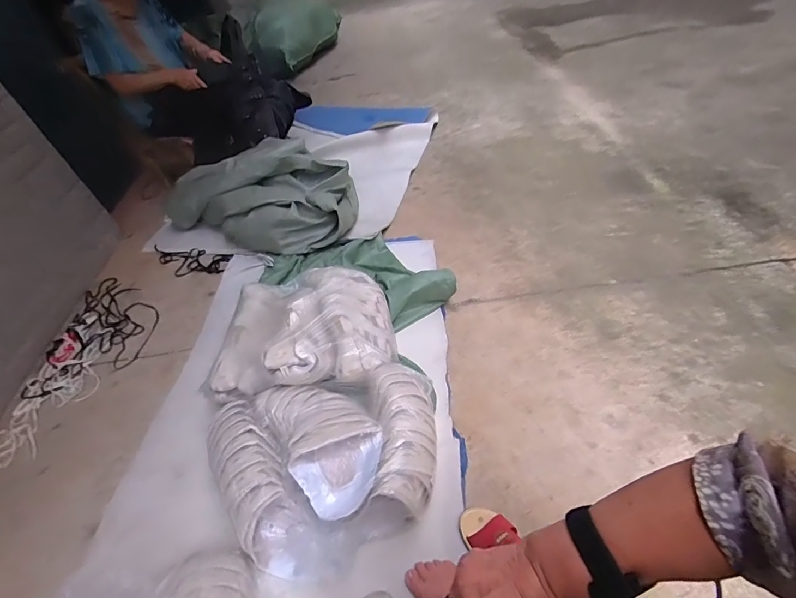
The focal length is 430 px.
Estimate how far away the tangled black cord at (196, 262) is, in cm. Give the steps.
Endpoints: (155, 250), (233, 256)
True size ≈ 30.0 cm
Size in pixels = √((233 − 155)² + (256 − 250)²) = 78 px
Distance from the camera = focal length × true size ÷ size in pixels = 430 × 30.0 ÷ 78 = 165.4 cm
